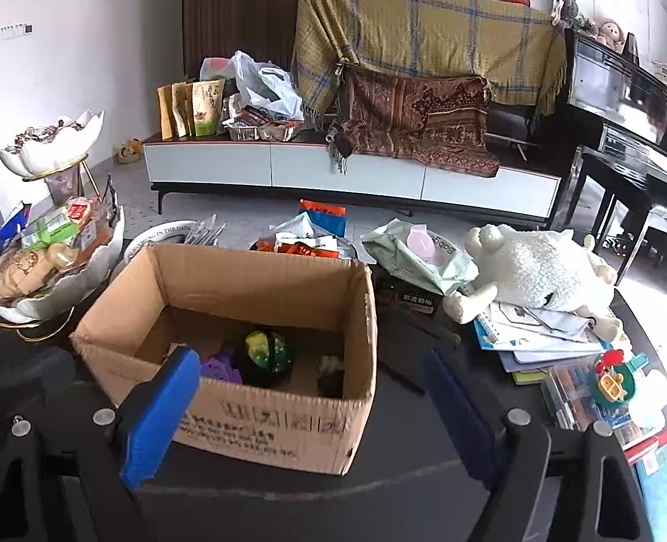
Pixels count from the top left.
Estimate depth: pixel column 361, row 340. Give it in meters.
0.245 meters
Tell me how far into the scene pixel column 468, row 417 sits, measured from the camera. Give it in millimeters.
83 millimeters
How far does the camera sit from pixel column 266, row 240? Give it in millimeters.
436 millimeters
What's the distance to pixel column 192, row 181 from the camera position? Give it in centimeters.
139.7 centimeters
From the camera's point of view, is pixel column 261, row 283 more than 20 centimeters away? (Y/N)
Y
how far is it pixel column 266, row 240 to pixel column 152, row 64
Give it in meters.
3.317 meters
